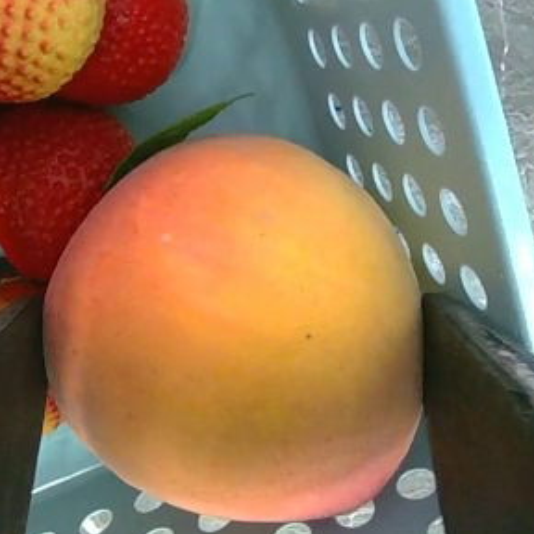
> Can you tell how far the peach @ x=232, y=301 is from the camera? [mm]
Roughly 115 mm
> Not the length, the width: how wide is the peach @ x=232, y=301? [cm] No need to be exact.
Roughly 7 cm
